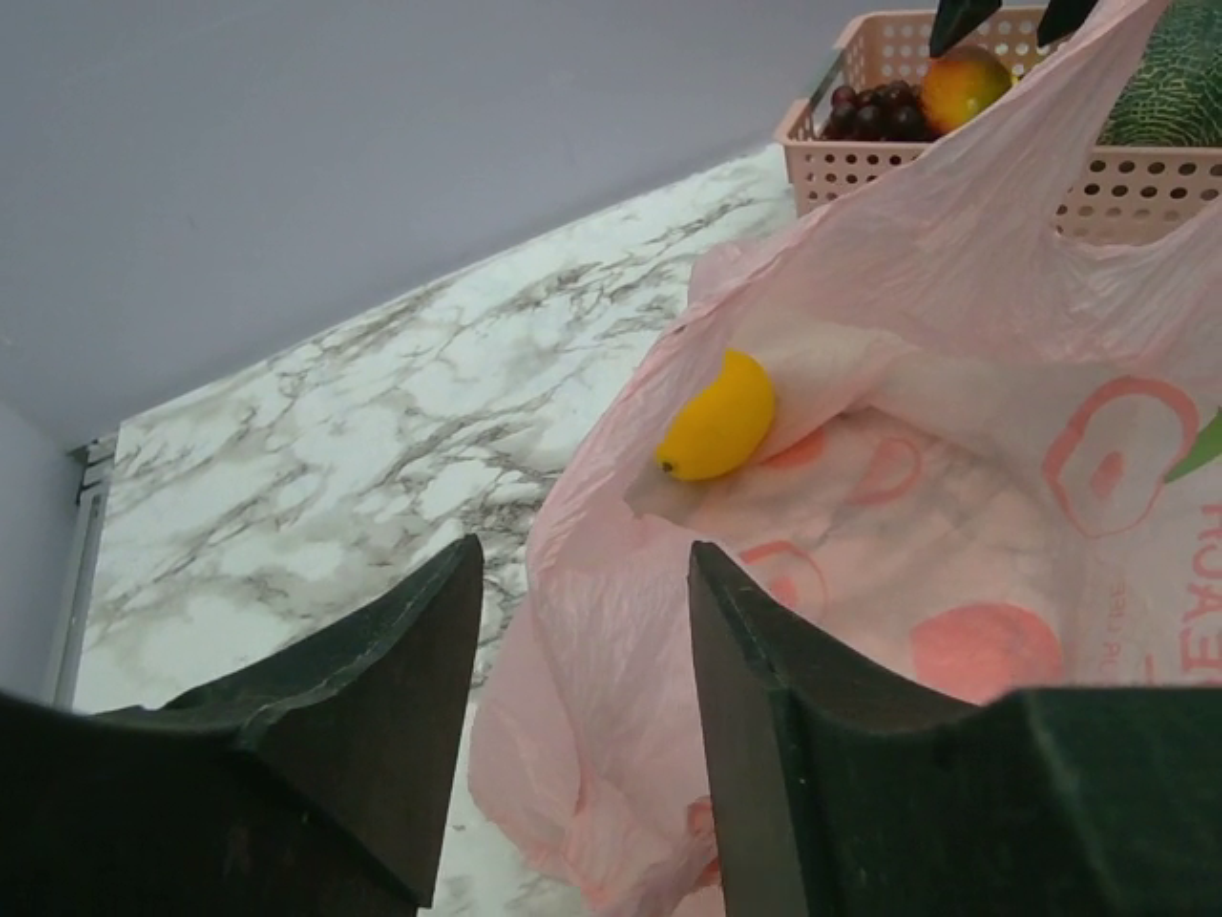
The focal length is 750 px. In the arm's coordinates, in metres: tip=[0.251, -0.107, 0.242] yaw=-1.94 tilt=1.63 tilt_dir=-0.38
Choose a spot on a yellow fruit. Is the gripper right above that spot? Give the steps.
Yellow fruit: pixel (720, 419)
Spot straight below the gripper: (727, 877)
Gap right in the picture ~ 0.025 m
Gap up in the picture ~ 0.212 m
Picture right, in the arm's axes = (cos(yaw), sin(yaw)) = (cos(-1.94), sin(-1.94)) = (-0.361, -0.933)
Picture up, in the arm's axes = (-sin(yaw), cos(yaw)) = (0.933, -0.361)
Move = gap right * picture right + gap up * picture up = 0.025 * (-0.361, -0.933) + 0.212 * (0.933, -0.361) = (0.189, -0.100) m
New position = tip + move = (0.251, -0.107) + (0.189, -0.100) = (0.440, -0.207) m
Length of the move = sqrt(0.189**2 + (-0.100)**2) = 0.214 m
Lined up (within 0.02 m)? 0.214 >= 0.02, so no
